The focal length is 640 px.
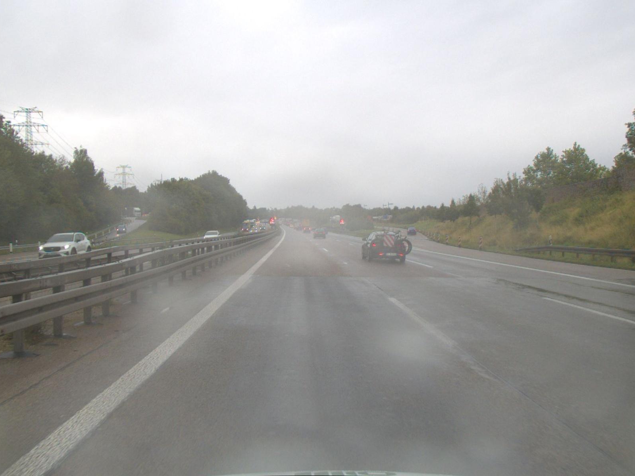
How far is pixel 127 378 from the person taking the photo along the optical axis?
6508 millimetres

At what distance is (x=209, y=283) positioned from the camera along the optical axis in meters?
17.1

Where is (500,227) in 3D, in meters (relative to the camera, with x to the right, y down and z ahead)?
(20.06, -1.15, 70.42)

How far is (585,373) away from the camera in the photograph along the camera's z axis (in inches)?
263

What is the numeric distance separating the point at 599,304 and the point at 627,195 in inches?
1363

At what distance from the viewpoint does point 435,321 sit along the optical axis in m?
10.2

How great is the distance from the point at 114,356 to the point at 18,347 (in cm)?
143

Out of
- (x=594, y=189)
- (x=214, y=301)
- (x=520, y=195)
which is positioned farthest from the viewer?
(x=520, y=195)

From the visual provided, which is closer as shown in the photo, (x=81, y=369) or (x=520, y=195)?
(x=81, y=369)

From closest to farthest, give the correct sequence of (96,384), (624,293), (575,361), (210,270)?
(96,384), (575,361), (624,293), (210,270)

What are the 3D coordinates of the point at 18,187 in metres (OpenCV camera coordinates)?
(-35.98, -5.85, 76.64)

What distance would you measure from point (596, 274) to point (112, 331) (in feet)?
54.8

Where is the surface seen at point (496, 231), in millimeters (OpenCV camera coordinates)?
(18569, -658, 66559)

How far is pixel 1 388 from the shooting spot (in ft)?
20.1

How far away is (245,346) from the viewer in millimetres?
8228

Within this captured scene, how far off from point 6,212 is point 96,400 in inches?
3051

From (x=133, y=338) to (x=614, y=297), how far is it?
10287mm

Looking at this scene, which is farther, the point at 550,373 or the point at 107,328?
the point at 107,328

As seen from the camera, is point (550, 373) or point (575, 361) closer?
point (550, 373)

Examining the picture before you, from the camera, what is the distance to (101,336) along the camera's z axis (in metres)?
9.04

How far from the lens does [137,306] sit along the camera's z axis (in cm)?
1233

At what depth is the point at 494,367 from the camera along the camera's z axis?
7017mm

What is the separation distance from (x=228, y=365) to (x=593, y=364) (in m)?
4.02
